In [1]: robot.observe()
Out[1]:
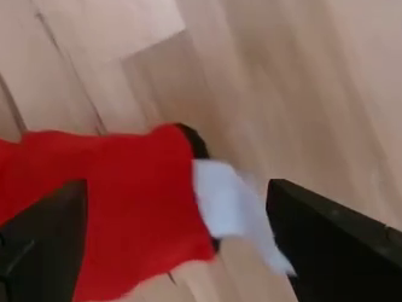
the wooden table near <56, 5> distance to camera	167 millimeters
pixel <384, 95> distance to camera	156 millimeters
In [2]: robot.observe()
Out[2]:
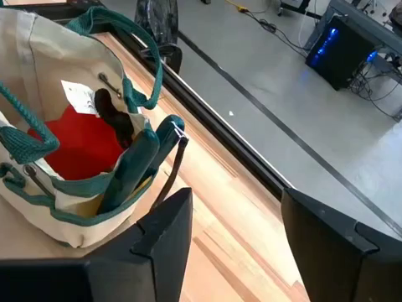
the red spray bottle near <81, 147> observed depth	251 millimeters
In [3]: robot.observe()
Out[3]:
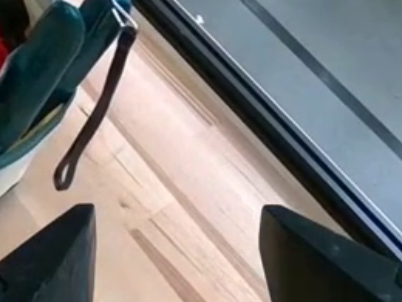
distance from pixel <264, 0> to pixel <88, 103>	1839 millimeters
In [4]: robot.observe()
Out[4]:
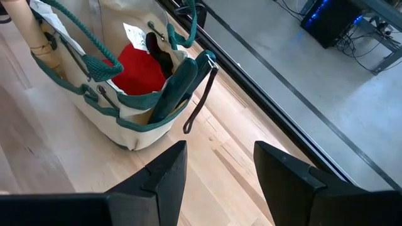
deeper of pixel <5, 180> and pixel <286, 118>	Pixel <286, 118>
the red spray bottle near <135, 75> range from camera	248 millimeters
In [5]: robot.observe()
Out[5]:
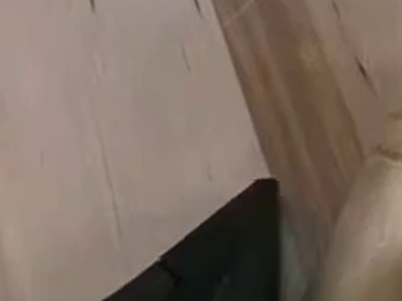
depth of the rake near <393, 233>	87 millimeters
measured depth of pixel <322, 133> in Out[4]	1690 millimeters
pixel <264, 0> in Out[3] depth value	2069 millimeters
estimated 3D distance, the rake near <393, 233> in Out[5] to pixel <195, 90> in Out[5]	42 millimeters
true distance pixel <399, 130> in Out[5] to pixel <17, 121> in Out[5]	63 millimeters
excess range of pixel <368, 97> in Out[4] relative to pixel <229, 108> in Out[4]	1757 millimeters
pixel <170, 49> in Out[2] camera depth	493 millimeters
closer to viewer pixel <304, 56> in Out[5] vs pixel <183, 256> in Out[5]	Pixel <183, 256> in Out[5]
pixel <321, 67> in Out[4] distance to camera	2192 millimeters
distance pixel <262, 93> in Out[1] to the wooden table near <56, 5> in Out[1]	100 millimeters
